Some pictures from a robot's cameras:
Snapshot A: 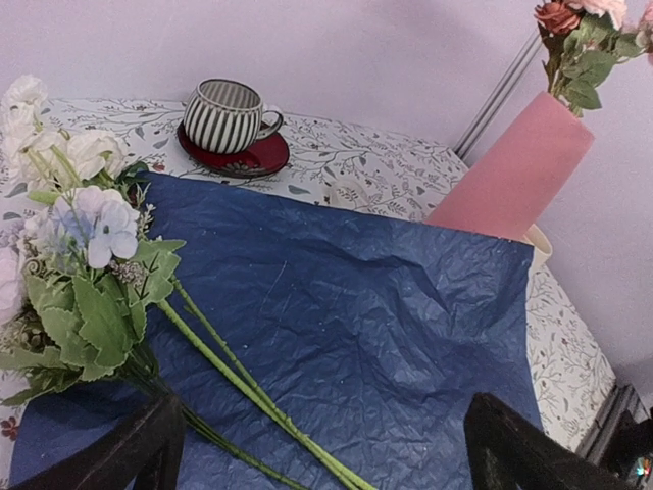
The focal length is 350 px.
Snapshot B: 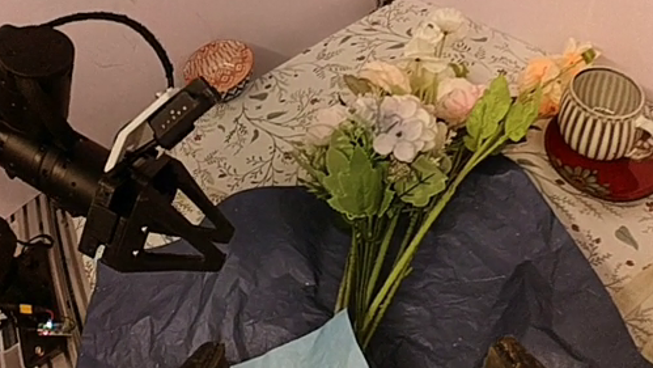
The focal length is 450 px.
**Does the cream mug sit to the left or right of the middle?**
right

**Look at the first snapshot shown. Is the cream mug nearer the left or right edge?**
left

